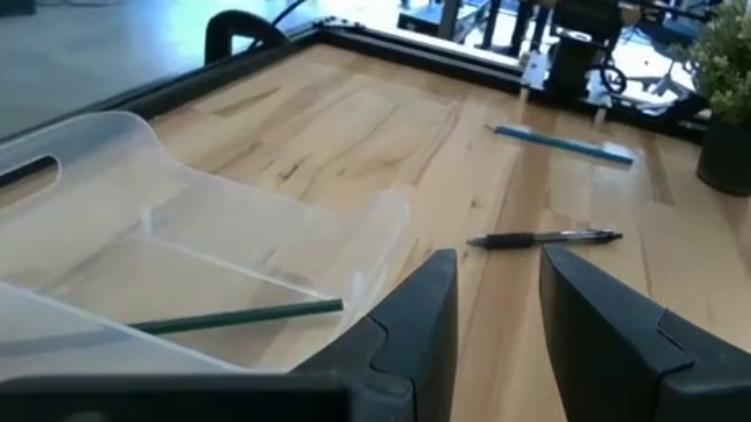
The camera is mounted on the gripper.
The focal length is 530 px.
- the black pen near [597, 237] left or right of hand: right
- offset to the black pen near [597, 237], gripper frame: 11.4 cm right, 14.3 cm down and 30.6 cm forward
